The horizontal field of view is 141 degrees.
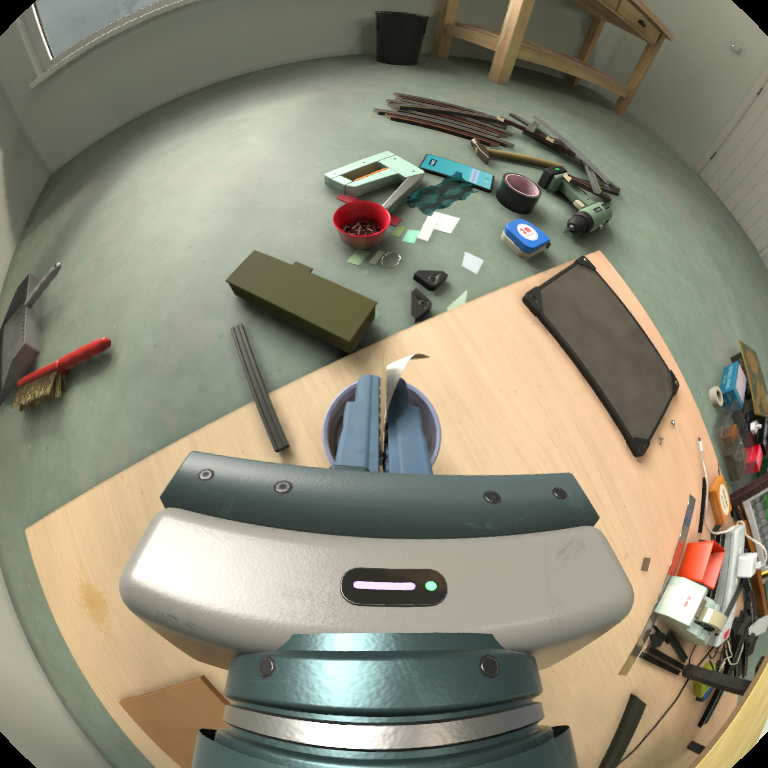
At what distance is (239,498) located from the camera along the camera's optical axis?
0.062m

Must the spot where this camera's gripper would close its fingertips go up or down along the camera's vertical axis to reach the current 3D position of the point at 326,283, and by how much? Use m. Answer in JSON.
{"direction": "up", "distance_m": 0.129}

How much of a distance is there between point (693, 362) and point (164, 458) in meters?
0.969

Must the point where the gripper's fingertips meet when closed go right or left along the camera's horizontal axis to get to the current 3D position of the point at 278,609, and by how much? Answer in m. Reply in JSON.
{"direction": "left", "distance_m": 0.016}

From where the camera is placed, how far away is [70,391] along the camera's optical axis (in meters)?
0.329

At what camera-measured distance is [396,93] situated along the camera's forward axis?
67.9 cm

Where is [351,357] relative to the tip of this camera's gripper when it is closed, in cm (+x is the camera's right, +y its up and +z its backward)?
(-3.7, 3.6, -20.9)

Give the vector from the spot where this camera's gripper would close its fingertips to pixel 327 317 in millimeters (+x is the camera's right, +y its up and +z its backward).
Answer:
(-64, 81, -188)

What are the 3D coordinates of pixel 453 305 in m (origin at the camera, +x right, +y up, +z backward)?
(0.097, 0.109, -0.418)

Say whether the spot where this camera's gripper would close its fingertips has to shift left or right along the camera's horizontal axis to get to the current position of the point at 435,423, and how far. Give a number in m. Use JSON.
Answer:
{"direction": "right", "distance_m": 0.043}

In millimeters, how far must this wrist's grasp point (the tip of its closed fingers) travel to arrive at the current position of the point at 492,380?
254

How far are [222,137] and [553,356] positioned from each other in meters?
0.920

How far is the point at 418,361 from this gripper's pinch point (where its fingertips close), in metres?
0.220

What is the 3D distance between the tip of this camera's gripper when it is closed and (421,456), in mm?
66

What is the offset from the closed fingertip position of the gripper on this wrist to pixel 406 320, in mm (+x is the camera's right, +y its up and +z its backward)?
(31, 88, -241)

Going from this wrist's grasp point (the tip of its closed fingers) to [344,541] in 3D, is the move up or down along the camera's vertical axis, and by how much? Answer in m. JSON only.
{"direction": "down", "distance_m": 0.027}

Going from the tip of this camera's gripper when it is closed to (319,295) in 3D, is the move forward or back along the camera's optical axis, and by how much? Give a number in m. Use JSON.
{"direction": "forward", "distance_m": 0.199}

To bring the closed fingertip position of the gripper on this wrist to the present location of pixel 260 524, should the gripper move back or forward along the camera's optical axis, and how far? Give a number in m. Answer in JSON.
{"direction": "back", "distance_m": 0.105}

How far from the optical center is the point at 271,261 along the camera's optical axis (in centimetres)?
38.1

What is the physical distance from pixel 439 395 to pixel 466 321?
11.3 centimetres
